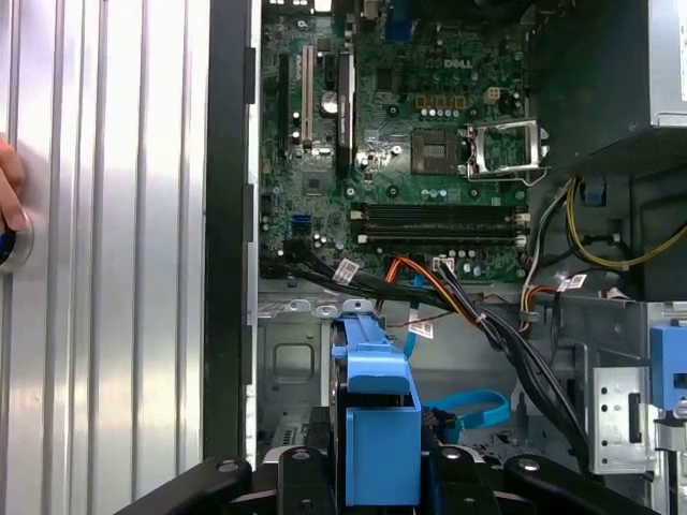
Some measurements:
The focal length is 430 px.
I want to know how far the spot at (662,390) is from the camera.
The z-distance from the camera to the spot at (662,390) is 23.5 centimetres.
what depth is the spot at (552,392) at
The picture puts the spot at (552,392) at a depth of 29.3 centimetres.
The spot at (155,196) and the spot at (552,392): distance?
The direct distance between the spot at (155,196) and the spot at (552,392) works out to 36.9 centimetres.
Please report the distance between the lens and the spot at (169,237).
The depth of the spot at (169,237) is 39.7 centimetres.
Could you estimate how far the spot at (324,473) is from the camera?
Seen from the camera, the spot at (324,473) lies at a depth of 10.4 centimetres.
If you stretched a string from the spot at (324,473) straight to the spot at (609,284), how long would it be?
The real-world distance between the spot at (324,473) and the spot at (609,284) is approximately 38.0 centimetres.
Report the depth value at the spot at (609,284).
The camera is separated from the spot at (609,284) by 38.9 centimetres.
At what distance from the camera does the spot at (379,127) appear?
The spot at (379,127) has a depth from the camera of 38.9 centimetres.
